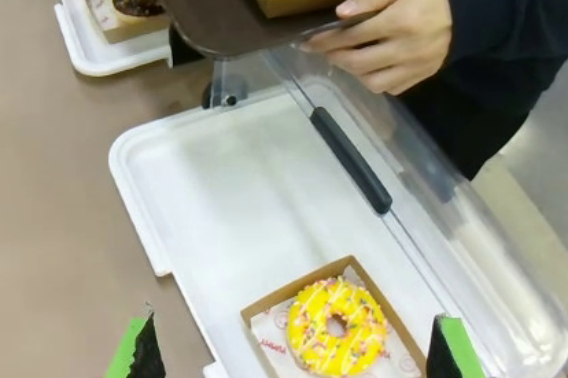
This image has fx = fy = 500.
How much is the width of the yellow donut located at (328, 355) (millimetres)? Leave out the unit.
91
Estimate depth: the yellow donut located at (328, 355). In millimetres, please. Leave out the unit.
426
